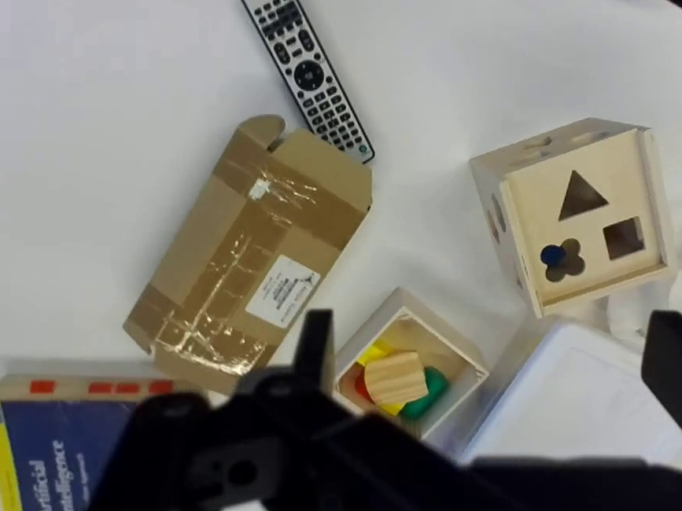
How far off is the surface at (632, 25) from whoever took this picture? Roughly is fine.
589 mm

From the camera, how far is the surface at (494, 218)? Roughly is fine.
590 mm

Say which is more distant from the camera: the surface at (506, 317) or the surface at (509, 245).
The surface at (506, 317)

